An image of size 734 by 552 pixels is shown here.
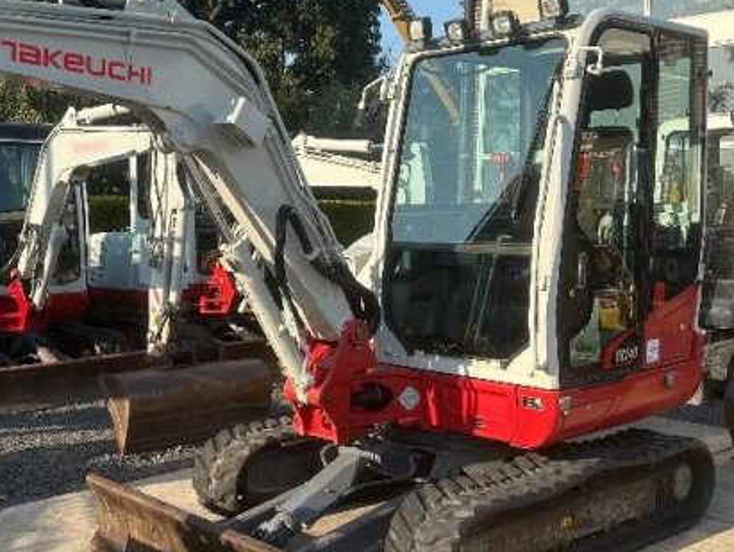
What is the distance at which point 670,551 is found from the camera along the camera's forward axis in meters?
5.62

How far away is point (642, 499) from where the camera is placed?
5.71 metres

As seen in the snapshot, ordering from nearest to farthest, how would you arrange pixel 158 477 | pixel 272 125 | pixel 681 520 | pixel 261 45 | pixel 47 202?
pixel 272 125 < pixel 681 520 < pixel 158 477 < pixel 47 202 < pixel 261 45

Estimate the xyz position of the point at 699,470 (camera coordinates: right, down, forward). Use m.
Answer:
(1.82, 1.08, 6.04)

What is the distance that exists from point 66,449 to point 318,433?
3.04 metres

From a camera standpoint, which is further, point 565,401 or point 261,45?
point 261,45

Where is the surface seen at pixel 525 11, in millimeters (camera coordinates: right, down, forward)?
(2917, -4890, 20203)

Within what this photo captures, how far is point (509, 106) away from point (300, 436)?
6.74 ft

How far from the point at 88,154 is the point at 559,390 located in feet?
18.7

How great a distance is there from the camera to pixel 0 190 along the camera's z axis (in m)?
10.7

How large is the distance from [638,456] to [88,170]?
19.5 ft

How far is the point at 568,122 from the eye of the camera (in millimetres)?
4911

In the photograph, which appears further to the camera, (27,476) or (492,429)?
(27,476)

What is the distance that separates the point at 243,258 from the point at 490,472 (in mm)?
1529

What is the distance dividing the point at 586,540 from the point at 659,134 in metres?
2.04

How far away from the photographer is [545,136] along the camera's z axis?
16.5ft

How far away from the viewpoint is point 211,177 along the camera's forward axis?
4814 mm

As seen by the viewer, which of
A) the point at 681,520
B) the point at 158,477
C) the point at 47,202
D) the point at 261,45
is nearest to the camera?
the point at 681,520

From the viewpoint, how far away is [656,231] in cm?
562

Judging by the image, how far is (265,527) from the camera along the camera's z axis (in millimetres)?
4826

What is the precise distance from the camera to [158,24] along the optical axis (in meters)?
4.47

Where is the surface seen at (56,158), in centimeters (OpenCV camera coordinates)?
(-284, -108, 960)

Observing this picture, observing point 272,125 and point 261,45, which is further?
point 261,45
